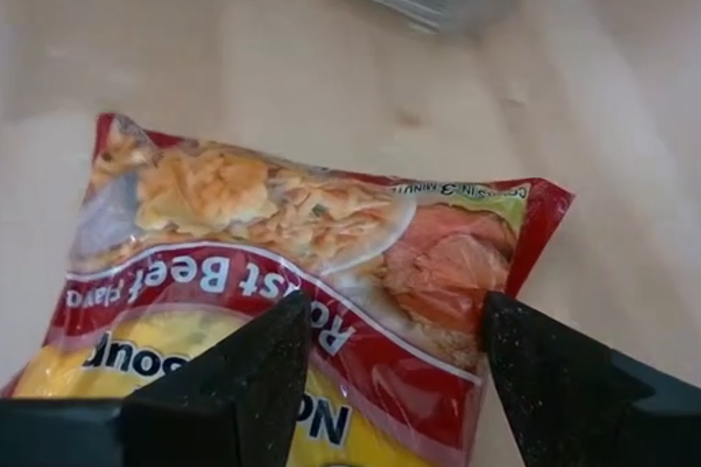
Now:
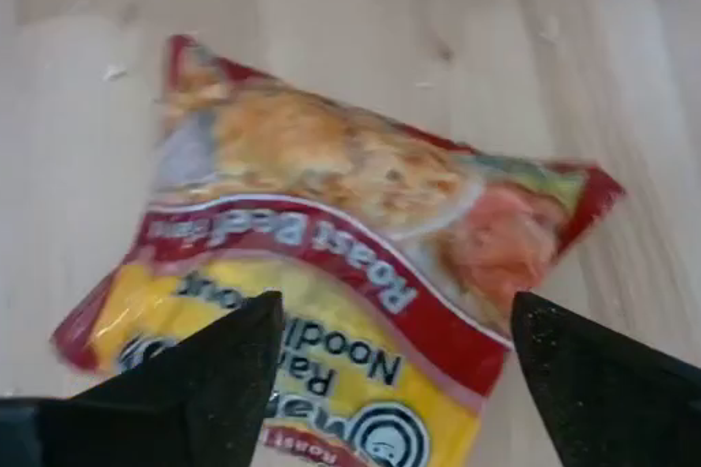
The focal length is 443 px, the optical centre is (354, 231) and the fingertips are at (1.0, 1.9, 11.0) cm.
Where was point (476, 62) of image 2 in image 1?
[443, 124]
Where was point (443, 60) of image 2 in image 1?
[409, 126]
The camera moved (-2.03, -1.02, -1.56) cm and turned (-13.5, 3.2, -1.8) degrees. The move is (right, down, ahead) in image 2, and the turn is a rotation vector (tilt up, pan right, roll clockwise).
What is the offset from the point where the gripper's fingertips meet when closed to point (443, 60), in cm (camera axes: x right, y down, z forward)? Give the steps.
Same point in image 1: (409, 126)
Lens distortion: small
With the camera's turn undone = (409, 126) rotated by (13.5, -3.2, 1.8) degrees = (393, 10)
Shift in x = 393 − 443 = -50 px
Pixels from centre = 393 − 354 = 39 px
Depth = (focal length × move right − pixels from centre × move ahead) / shift = (443 × (-2.03) − 39 × (-1.56)) / (-50) = (-899.29 − (-60.84)) / (-50) = -838.45 / (-50) = 16.8 cm
Right of the camera = (x − centre x) × depth / focal length = (443 − 354) × 16.8 / 443 = 3.4 cm
Down from the camera = (y − centre y) × depth / focal length = (60 − 231) × 16.8 / 443 = -6.5 cm
From the fingertips = (right, down, depth) − fingertips = (3.4, -6.5, 16.8) − (1.0, 1.9, 11.0) = (2.4, -8.4, 5.8) cm
Between the fingers? no
